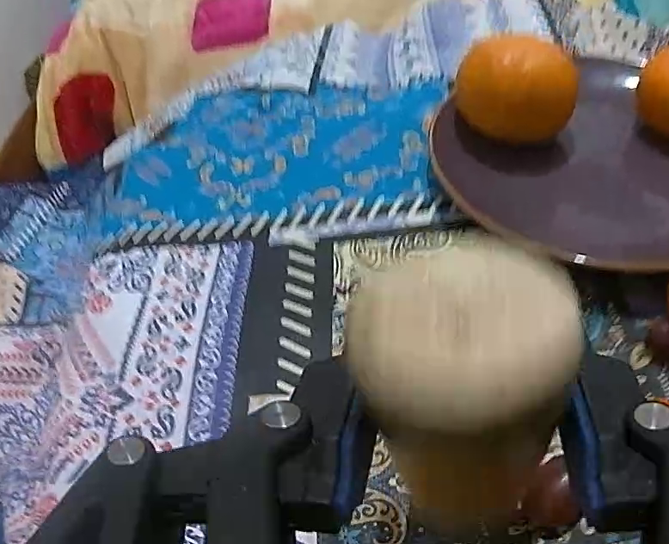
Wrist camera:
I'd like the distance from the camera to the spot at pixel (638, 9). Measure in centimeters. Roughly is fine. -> 49 centimeters
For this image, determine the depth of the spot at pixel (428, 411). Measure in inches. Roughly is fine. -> 3 inches
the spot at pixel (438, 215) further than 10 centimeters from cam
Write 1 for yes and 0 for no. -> 1
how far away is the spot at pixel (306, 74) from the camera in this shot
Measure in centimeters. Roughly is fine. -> 45 centimeters
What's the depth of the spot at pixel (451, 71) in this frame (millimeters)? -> 442 millimeters
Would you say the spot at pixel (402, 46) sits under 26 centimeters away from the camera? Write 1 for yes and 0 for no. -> 0
